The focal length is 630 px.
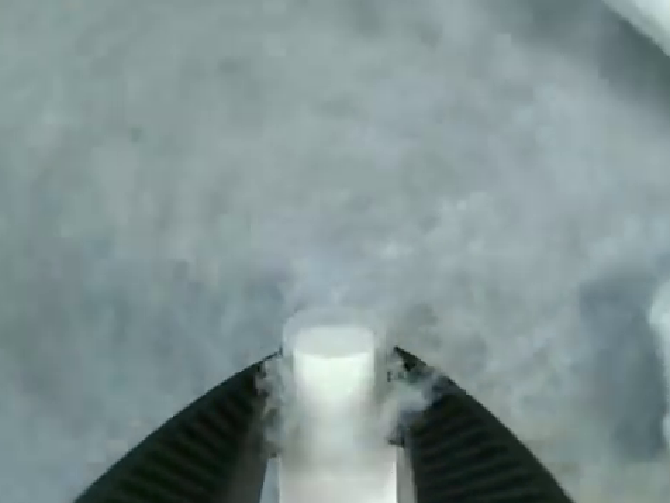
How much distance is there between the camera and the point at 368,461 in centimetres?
11.8

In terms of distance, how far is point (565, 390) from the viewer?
128 millimetres

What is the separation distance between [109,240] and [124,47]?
0.036 metres

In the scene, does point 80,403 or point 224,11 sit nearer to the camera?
point 224,11

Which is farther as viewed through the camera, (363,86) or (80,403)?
(80,403)

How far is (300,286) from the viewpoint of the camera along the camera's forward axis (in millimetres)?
124

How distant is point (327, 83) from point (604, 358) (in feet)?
0.244

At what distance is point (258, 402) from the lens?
11.8 centimetres

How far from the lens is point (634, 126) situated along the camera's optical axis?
0.362 feet

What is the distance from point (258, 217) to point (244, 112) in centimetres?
1.9

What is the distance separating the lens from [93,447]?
0.140 meters

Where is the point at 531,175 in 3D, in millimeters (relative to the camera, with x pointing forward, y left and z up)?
(114, -34, 13)

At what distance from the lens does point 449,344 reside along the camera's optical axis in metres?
0.126

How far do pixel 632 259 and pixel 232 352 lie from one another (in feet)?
0.257

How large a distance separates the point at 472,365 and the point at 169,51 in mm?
82

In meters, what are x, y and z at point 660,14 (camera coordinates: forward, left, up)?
(0.089, -0.044, 0.032)

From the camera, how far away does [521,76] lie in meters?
0.109

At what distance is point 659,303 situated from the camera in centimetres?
12.1

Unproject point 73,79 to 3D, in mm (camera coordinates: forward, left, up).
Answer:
(114, 47, 31)

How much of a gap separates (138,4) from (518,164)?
7.1 cm
